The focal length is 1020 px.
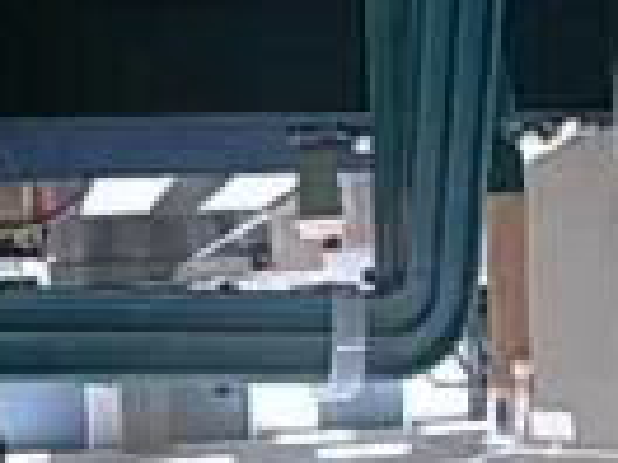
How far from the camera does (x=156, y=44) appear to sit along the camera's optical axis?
1.565m

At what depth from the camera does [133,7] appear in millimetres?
1573

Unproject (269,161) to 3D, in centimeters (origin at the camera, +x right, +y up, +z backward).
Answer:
(-7.9, 12.7, -189.9)

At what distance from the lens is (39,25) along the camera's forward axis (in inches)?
59.99

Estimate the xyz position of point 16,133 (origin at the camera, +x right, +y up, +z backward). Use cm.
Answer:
(-45.2, 15.1, -154.2)

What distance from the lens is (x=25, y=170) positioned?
1.744 meters

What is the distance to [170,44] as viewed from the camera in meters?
1.572

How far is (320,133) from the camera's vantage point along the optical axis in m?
1.718

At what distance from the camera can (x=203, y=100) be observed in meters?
1.562

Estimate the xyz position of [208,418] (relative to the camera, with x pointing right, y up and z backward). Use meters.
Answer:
(-0.654, -1.201, -6.395)

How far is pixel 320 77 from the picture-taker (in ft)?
5.363

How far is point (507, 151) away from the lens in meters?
0.459
